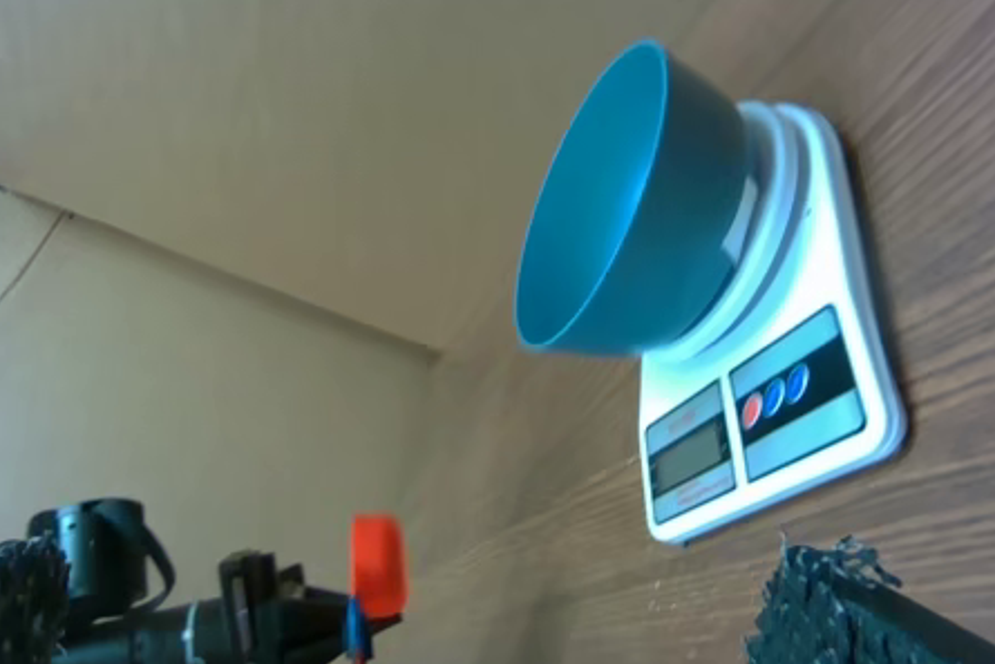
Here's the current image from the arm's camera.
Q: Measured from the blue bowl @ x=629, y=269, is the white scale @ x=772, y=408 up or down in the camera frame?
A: Down
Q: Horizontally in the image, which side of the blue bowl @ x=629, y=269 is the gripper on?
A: Left
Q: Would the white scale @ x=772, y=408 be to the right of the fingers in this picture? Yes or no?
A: Yes
